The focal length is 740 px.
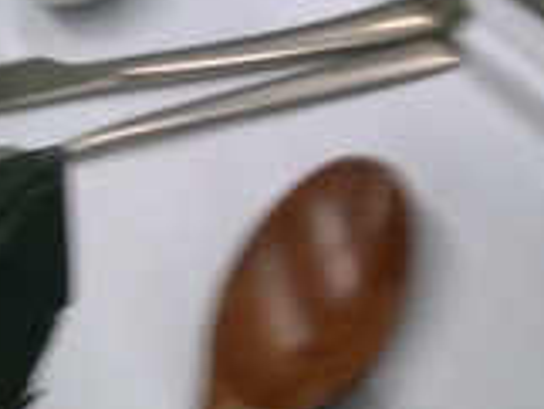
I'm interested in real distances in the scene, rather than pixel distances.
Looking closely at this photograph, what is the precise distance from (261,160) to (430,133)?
47 mm

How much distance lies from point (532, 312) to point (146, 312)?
0.09 meters

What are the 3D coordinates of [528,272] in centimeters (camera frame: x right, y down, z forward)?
(6.0, 1.6, 17.6)

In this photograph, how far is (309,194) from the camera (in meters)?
0.18

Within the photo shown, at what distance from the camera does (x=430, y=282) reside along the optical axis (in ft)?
0.59

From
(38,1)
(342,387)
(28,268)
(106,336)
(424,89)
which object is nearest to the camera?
(28,268)

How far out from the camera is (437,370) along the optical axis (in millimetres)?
167

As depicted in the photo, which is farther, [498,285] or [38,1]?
[38,1]

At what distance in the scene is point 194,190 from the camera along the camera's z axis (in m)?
0.20

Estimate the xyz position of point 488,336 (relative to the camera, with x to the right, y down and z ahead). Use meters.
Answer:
(0.048, 0.029, 0.169)

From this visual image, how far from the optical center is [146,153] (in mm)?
216

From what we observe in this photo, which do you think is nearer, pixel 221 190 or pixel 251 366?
pixel 251 366

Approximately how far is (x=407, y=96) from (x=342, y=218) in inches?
2.28

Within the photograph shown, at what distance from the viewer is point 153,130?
8.54 inches

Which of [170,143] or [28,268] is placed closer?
[28,268]

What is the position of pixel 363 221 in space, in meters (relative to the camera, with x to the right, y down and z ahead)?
(0.021, 0.004, 0.169)

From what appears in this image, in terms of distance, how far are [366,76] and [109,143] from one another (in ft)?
0.26

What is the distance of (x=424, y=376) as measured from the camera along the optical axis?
16.6cm

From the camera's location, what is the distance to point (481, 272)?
7.00 inches

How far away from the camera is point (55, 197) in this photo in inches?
3.46

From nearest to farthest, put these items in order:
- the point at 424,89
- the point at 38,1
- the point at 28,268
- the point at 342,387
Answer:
the point at 28,268
the point at 342,387
the point at 424,89
the point at 38,1
